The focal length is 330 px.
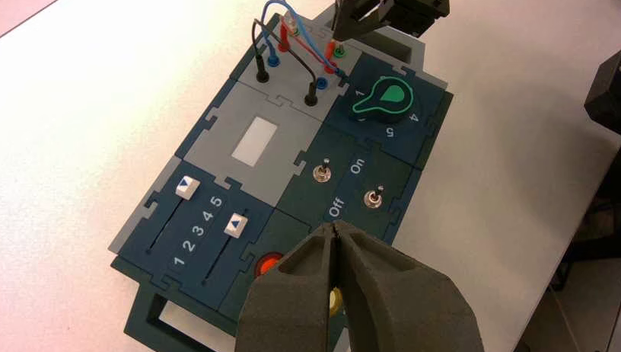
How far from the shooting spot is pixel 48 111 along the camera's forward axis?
414 mm

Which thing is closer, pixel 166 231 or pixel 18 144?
pixel 166 231

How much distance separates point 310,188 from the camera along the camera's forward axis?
31.1 centimetres

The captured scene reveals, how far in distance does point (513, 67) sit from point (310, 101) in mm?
341

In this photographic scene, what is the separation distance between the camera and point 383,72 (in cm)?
35.8

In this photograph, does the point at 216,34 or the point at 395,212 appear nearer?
the point at 395,212

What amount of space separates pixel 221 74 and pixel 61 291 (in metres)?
0.315

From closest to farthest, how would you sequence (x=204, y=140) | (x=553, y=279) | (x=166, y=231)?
(x=166, y=231) < (x=204, y=140) < (x=553, y=279)

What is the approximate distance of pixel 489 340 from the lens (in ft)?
1.186

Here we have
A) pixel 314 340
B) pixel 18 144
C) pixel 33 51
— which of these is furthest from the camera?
pixel 33 51

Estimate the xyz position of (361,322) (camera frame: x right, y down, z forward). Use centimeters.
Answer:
(1.6, 4.6, 10.3)

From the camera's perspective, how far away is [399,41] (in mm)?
373

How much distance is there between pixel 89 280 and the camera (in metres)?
0.354

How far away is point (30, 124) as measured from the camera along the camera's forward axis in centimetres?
40.7

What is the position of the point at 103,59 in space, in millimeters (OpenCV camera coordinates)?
(-279, -157, 442)

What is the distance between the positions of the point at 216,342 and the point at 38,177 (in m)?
0.285

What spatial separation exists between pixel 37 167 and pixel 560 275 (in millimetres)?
780

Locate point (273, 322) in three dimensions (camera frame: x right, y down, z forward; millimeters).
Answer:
(-8, 31, 70)

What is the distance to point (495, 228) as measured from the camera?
401 millimetres

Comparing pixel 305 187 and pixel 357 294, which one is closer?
pixel 357 294

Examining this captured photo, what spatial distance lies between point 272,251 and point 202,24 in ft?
1.170

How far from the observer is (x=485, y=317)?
1.209 feet

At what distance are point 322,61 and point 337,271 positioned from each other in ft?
0.905
